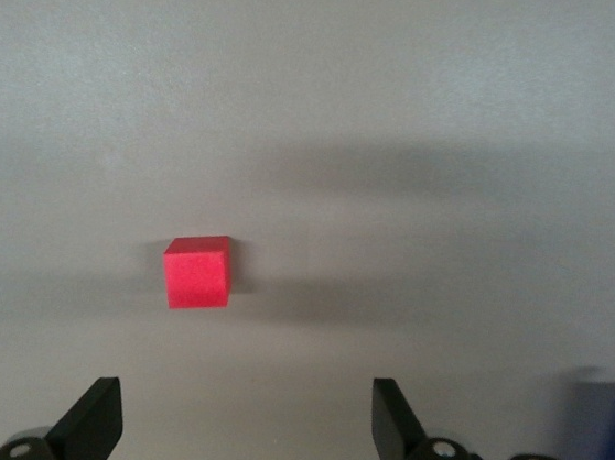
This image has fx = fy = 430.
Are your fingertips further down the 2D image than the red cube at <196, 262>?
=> yes
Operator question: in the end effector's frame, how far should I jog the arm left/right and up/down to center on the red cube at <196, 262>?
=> 30 mm left; 48 mm up
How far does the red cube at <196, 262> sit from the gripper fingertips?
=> 82 mm
